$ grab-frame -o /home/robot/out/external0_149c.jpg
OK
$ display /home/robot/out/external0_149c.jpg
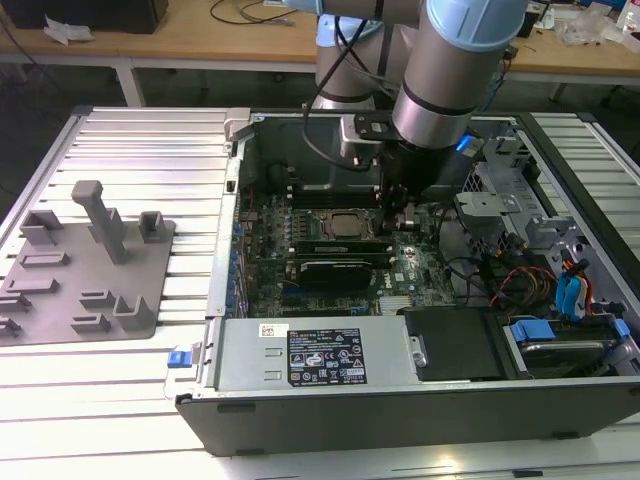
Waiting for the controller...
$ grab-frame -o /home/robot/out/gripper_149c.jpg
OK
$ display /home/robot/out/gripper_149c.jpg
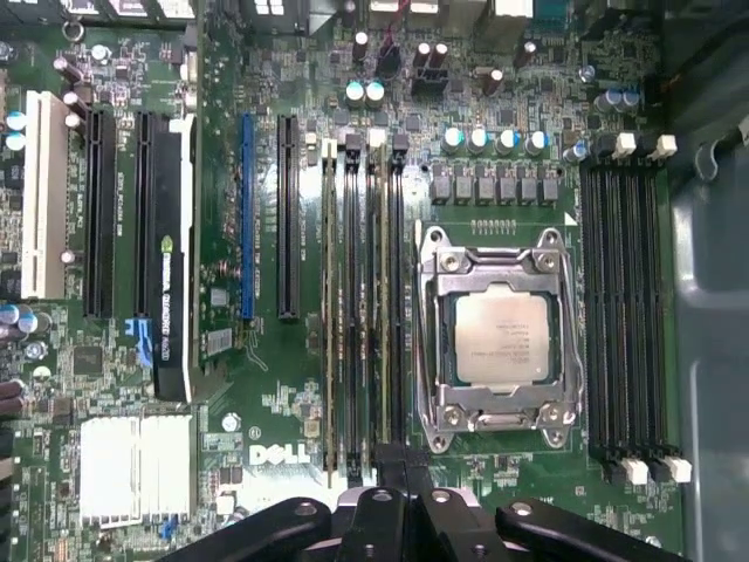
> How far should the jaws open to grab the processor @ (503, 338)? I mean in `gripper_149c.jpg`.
4.4 centimeters
